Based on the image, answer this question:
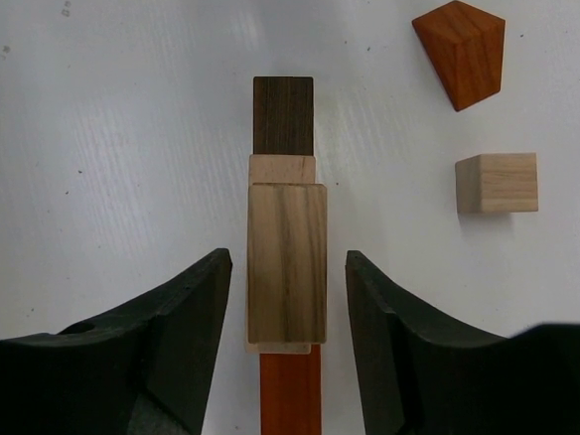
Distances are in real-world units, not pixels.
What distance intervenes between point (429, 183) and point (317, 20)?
112 mm

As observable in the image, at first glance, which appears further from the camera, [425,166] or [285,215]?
[425,166]

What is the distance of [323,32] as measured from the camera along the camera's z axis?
0.217 metres

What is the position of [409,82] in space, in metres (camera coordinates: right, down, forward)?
(0.068, -0.076, 0.217)

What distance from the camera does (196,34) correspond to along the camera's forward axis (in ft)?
0.714

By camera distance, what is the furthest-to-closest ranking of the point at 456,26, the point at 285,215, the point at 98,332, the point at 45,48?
the point at 45,48, the point at 456,26, the point at 285,215, the point at 98,332

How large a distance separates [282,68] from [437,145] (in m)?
0.098

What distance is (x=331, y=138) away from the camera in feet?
0.714

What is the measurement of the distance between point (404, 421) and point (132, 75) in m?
0.218

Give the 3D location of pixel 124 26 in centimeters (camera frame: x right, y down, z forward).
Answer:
(-9.3, -10.8, 21.8)

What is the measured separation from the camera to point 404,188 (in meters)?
0.218

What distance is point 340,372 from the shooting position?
0.219 metres

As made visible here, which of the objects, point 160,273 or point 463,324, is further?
point 160,273

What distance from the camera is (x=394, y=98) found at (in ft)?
0.713

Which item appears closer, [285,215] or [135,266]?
[285,215]

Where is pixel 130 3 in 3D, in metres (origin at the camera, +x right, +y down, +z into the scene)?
(-0.090, -0.121, 0.218)

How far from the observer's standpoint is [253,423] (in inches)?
8.63

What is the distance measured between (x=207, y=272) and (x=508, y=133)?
7.52 inches

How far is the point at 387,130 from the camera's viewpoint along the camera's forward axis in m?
0.218

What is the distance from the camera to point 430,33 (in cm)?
20.5

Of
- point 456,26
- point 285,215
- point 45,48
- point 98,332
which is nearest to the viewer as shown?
point 98,332

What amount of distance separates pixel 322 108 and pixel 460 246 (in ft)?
0.362

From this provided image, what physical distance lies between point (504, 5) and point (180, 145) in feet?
0.664
